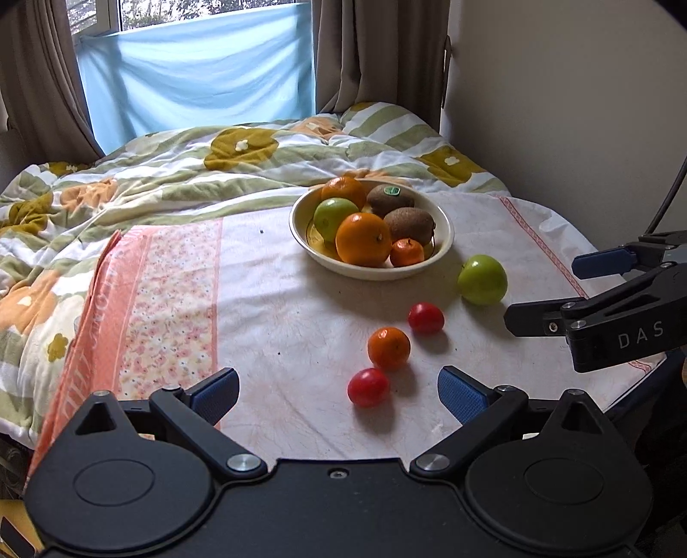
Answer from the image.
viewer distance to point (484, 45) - 34.8 in
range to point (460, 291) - 12.9 in
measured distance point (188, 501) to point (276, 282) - 12.2 in
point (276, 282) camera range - 13.7 in
